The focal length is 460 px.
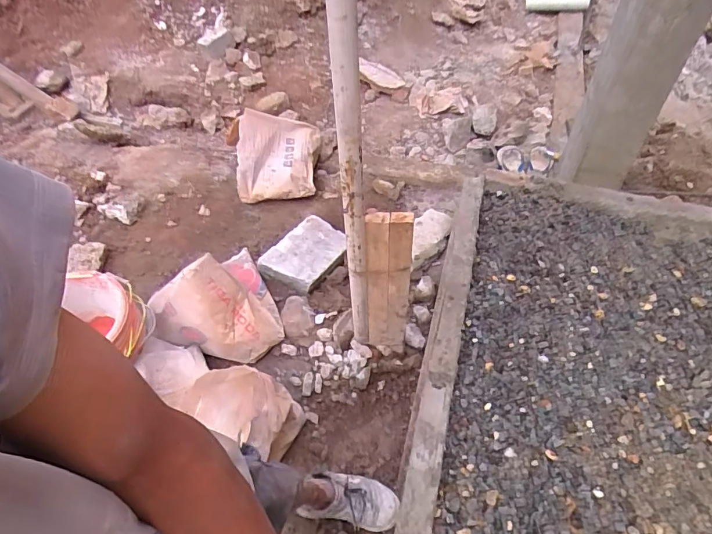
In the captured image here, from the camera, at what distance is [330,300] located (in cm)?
155.1

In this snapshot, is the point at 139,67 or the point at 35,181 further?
the point at 139,67

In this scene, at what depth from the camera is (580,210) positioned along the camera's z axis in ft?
5.10

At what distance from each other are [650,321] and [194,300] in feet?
4.22

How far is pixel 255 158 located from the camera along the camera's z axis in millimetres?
1845

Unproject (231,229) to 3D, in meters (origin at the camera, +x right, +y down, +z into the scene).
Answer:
(-0.476, -0.143, 1.768)

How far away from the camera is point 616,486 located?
3.555 feet

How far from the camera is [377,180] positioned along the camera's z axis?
6.334 feet

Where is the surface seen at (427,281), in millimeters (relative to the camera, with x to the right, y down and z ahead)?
(254, 53, 1640)

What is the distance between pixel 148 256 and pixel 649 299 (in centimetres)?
161.3

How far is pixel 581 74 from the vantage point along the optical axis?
2116mm

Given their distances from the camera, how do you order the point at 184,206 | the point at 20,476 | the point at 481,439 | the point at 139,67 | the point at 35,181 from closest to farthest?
the point at 20,476 → the point at 35,181 → the point at 481,439 → the point at 184,206 → the point at 139,67

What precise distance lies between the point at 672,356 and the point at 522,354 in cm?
39.5

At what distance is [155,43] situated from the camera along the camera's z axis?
96.93 inches

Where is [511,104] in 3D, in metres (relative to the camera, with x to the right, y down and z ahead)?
(0.713, -0.743, 2.116)

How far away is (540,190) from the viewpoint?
1.58 metres

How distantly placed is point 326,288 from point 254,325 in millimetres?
337

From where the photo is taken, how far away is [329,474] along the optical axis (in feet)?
3.80

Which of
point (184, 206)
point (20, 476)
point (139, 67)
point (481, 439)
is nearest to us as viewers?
point (20, 476)

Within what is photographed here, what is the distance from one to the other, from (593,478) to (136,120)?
2.38 metres

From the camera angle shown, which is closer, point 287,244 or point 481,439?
point 481,439

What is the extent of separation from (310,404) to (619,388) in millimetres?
827

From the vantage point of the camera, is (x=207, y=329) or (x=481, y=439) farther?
(x=207, y=329)
